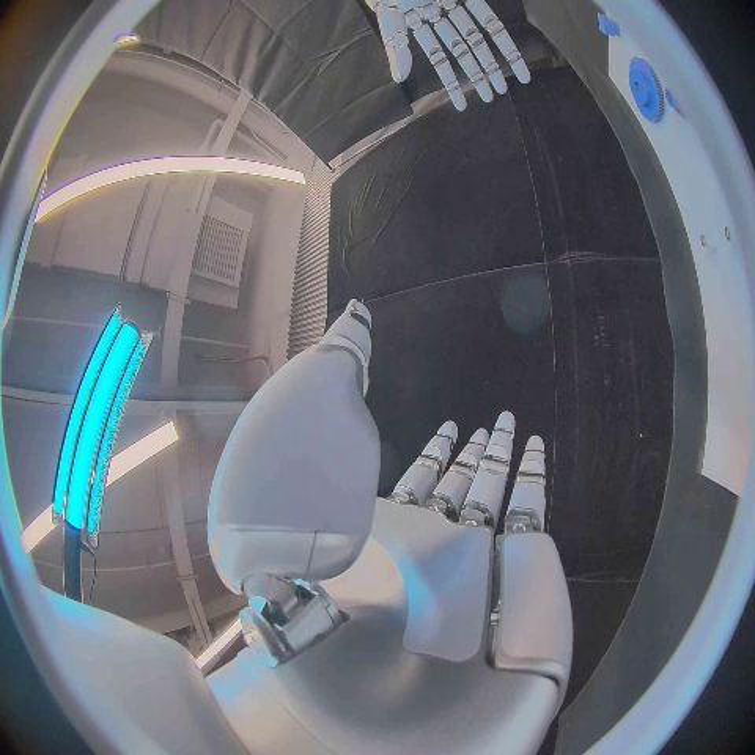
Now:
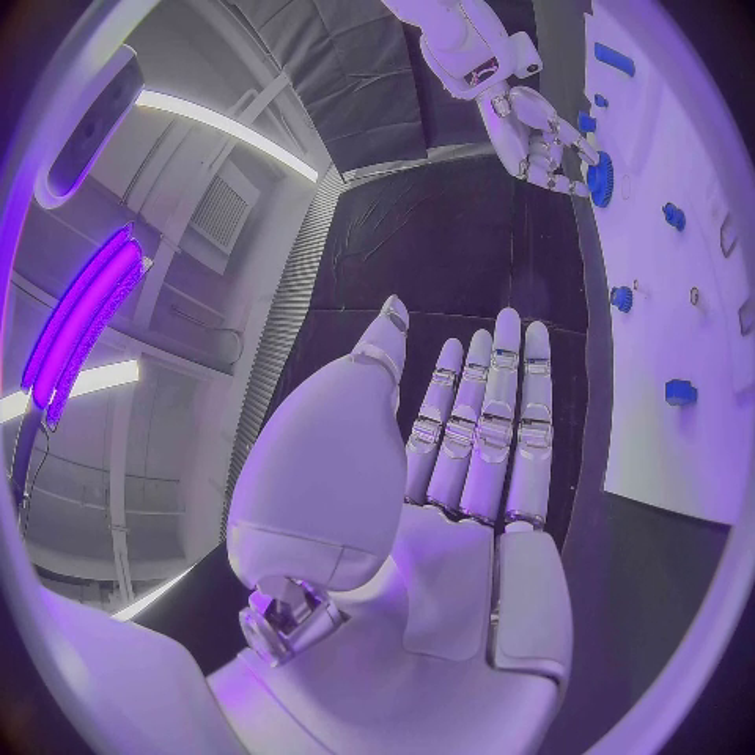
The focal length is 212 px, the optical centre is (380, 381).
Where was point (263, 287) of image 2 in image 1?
[278, 305]
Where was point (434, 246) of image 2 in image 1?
[446, 203]
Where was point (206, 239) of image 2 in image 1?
[212, 280]
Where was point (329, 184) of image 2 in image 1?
[318, 179]
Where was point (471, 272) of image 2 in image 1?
[493, 220]
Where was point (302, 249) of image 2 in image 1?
[307, 254]
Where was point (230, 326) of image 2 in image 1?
[255, 354]
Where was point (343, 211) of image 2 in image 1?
[339, 201]
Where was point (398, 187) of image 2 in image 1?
[391, 155]
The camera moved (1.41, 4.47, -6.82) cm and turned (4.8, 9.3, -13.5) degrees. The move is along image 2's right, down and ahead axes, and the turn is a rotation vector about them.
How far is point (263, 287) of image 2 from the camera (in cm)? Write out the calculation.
Match in image 1: (278, 305)
Lens distortion: too large to triangulate
Estimated depth ≈ 158.5 cm
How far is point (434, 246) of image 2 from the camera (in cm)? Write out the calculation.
Match in image 1: (446, 203)
Lens distortion: too large to triangulate
Estimated depth ≈ 85.0 cm
